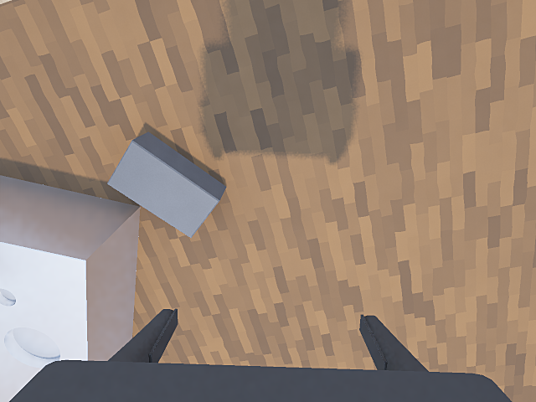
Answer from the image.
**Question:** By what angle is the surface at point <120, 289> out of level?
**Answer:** Around 90 deg.

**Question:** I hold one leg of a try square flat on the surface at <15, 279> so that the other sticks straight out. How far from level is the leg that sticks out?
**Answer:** Around 90 deg.

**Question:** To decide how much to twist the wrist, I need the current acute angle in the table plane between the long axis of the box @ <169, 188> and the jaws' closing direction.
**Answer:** Around 36 deg.

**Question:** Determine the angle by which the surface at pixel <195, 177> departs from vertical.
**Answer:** Around 0 deg.

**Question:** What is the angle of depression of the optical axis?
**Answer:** Around 66 deg.

